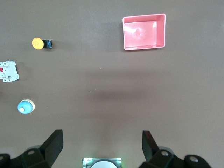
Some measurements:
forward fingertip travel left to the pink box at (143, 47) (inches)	15
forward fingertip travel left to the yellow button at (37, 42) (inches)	13
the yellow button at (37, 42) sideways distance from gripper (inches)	left 10
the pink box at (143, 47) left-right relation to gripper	right
